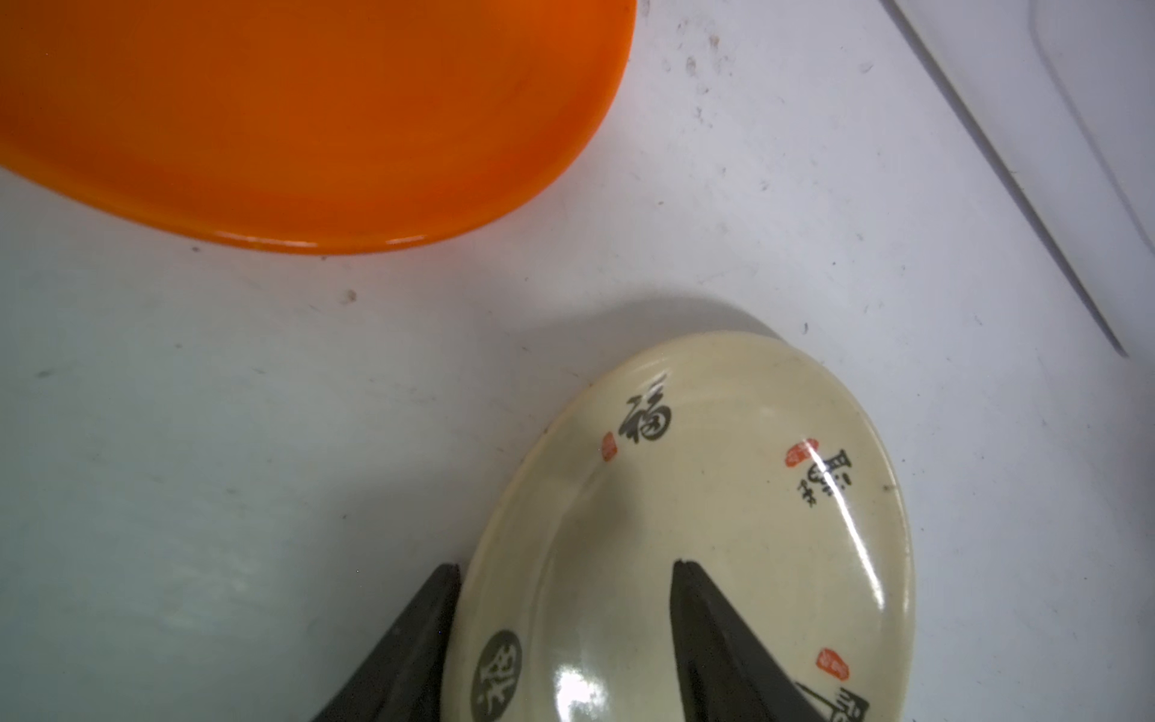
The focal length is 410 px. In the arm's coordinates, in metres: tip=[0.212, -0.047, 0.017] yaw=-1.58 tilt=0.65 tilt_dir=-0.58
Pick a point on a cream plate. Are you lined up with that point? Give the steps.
Cream plate: at (716, 457)
Going straight down, the gripper lands at: (568, 581)
Offset right in the image ≈ 0.046 m
Offset up in the image ≈ 0.024 m
Image right, in the arm's axes = (cos(yaw), sin(yaw)) = (cos(-1.58), sin(-1.58)) = (-0.009, -1.000)
Image up, in the arm's axes = (-sin(yaw), cos(yaw)) = (1.000, -0.009)
Move = offset right × image right + offset up × image up = 0.046 × (-0.009, -1.000) + 0.024 × (1.000, -0.009) = (0.024, -0.046) m
New position = tip + move = (0.212, -0.047) + (0.024, -0.046) = (0.236, -0.093) m
Distance to move = √(0.024² + (-0.046)²) = 0.052 m
Lined up (within 0.02 m)? 0.052 ≥ 0.02, so no
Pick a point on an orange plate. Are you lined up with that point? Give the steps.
Orange plate: at (307, 126)
Going straight down, the gripper lands at: (568, 581)
Offset right in the image ≈ -0.055 m
Offset up in the image ≈ 0.090 m
Image right, in the arm's axes = (cos(yaw), sin(yaw)) = (cos(-1.58), sin(-1.58)) = (-0.009, -1.000)
Image up, in the arm's axes = (-sin(yaw), cos(yaw)) = (1.000, -0.009)
Move = offset right × image right + offset up × image up = -0.055 × (-0.009, -1.000) + 0.090 × (1.000, -0.009) = (0.090, 0.054) m
New position = tip + move = (0.212, -0.047) + (0.090, 0.054) = (0.302, 0.007) m
Distance to move = √(0.090² + 0.054²) = 0.105 m
Lined up (within 0.02 m)? 0.105 ≥ 0.02, so no
